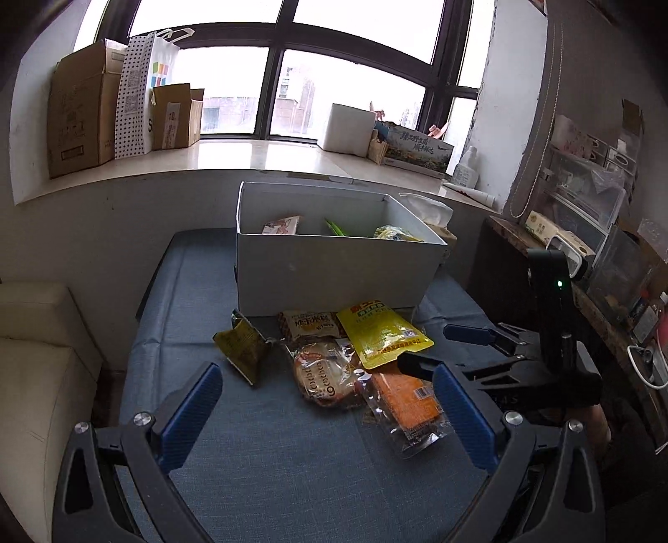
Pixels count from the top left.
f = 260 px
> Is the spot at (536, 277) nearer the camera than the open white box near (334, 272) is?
yep
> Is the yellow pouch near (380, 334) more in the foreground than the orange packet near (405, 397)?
nope
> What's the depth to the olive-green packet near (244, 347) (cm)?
25.5 cm
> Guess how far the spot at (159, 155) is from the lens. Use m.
0.514 m
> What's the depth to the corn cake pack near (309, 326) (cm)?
31.0 cm
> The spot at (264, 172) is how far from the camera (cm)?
45.6 cm
